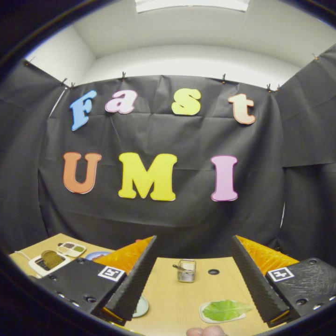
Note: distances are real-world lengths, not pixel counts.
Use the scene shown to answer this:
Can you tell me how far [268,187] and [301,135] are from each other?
44.7 centimetres

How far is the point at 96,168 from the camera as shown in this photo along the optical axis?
36.95 inches

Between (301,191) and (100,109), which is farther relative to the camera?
(100,109)

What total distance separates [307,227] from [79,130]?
166.8 cm

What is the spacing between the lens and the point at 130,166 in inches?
36.50

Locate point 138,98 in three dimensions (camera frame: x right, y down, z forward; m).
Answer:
(-0.242, -0.577, 0.977)

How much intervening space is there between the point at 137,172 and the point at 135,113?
0.467 metres

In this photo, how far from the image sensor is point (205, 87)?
950 millimetres

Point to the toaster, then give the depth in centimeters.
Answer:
(187, 271), 50.4 centimeters

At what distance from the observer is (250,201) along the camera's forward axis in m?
0.819

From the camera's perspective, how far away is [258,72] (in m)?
0.929

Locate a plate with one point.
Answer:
[141,307]

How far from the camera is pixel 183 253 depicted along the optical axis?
82.6cm

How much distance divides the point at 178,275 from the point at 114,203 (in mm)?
617

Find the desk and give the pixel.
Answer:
(175,298)

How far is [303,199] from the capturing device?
568mm

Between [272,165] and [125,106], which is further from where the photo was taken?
[125,106]

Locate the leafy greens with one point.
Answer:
[225,309]

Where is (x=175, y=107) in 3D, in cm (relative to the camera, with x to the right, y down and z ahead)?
(3.2, -47.4, 94.8)

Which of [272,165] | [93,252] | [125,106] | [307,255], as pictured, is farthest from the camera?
[125,106]

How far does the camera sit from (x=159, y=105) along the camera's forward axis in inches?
37.70
